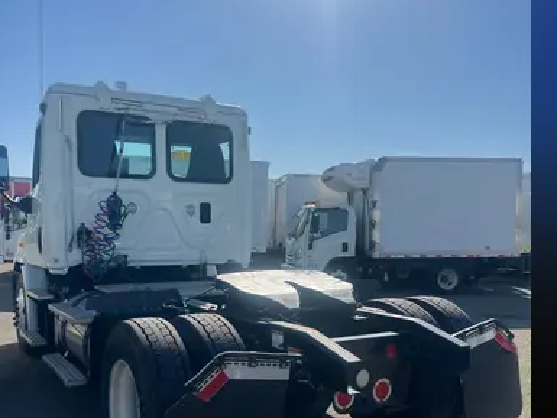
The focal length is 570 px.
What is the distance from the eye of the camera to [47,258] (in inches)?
203

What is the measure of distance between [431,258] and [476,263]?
1.31 m

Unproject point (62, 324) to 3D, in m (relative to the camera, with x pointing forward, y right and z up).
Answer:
(4.91, -1.90, -1.02)

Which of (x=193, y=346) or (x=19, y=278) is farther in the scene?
(x=19, y=278)

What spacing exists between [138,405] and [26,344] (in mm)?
3861

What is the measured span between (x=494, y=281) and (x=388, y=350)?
16.3 metres

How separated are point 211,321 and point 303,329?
54 centimetres

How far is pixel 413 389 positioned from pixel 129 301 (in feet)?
7.31

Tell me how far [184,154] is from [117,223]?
3.11 feet

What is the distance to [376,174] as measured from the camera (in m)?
14.7

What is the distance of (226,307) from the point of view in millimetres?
4041

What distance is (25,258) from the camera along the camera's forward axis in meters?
6.28

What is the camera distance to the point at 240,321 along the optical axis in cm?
374

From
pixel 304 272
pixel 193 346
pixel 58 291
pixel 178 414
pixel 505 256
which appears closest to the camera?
pixel 178 414

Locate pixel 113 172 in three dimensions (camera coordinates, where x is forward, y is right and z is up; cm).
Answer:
(527, -151, 32)

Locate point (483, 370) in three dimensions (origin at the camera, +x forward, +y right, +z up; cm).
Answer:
(334, 121, -96)

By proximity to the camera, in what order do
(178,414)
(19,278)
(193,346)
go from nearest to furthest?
(178,414) → (193,346) → (19,278)

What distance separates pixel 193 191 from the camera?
5.57 metres

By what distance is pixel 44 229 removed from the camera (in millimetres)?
5144

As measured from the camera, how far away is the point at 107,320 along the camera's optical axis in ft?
14.1

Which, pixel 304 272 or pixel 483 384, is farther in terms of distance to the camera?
pixel 304 272

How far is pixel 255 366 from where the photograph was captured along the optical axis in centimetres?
265

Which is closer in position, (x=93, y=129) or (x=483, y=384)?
(x=483, y=384)
